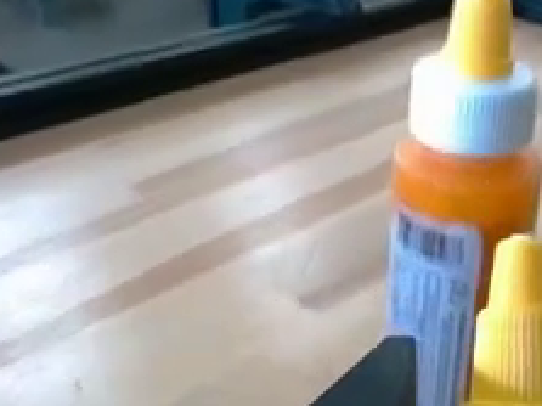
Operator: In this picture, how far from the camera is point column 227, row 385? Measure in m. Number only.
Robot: 0.227
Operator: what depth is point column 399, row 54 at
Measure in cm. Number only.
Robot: 47.8
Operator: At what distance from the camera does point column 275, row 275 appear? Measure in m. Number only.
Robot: 0.273
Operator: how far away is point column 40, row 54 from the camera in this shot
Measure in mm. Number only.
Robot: 2988
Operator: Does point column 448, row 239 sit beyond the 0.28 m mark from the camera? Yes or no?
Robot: No.
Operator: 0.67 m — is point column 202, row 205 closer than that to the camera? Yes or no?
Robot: Yes.
